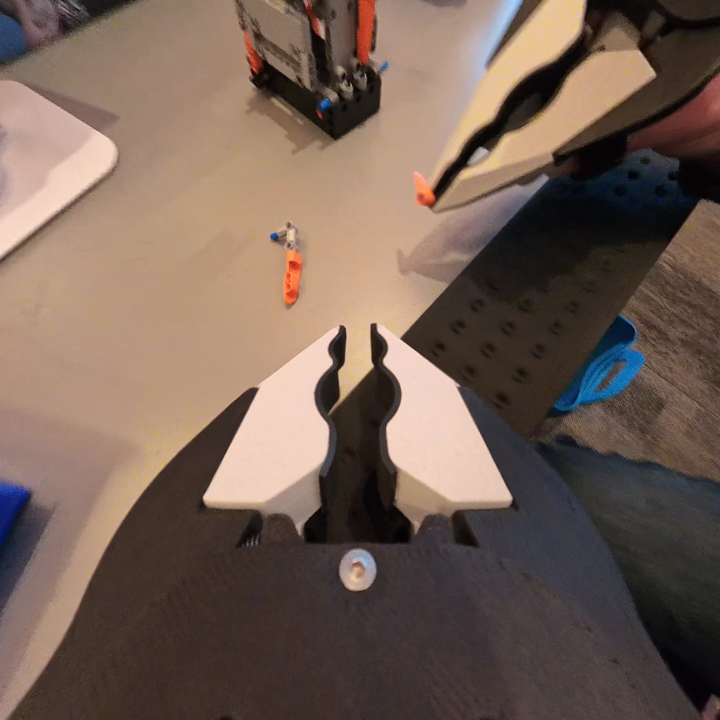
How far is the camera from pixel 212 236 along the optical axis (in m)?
0.237

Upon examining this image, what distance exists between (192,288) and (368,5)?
23.3 cm

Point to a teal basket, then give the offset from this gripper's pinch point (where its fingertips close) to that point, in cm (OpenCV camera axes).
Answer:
(600,374), offset (64.1, 5.3, 65.4)

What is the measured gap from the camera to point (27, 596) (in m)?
0.166

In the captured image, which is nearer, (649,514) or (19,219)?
(649,514)

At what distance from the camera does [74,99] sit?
27.7 centimetres

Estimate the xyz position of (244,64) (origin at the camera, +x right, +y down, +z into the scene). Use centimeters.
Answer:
(-11.3, -28.8, 29.5)

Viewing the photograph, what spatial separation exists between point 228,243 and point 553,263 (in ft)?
0.785

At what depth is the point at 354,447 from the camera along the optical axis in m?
0.173

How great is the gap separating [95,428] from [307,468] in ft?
0.656

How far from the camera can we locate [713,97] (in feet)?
0.478

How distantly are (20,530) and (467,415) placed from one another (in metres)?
0.258

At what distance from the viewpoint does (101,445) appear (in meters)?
0.190

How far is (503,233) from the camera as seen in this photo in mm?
225

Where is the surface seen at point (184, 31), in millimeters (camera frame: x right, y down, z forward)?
(-179, -335, 308)

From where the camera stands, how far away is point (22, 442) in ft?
0.620

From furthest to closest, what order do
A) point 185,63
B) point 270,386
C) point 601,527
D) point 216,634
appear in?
point 185,63 > point 601,527 > point 270,386 > point 216,634

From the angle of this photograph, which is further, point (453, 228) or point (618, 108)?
point (453, 228)
